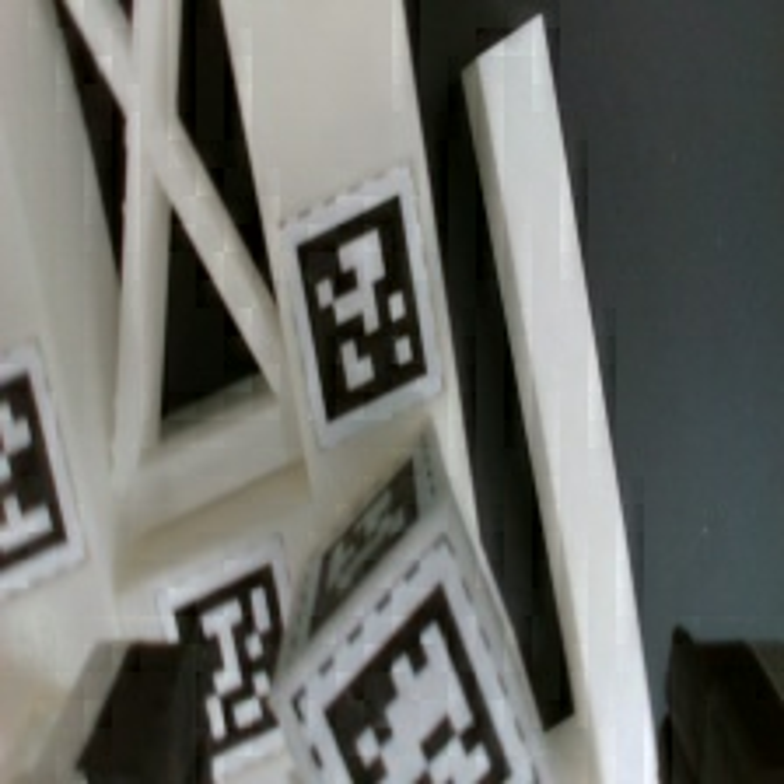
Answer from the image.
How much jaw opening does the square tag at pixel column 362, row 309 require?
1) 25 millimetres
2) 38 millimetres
1)
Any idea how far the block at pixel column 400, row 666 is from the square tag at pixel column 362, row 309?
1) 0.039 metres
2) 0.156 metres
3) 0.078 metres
1)
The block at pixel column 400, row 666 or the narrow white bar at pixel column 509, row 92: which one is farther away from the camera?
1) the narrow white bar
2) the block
1)
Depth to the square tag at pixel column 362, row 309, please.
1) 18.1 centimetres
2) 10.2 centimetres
2)
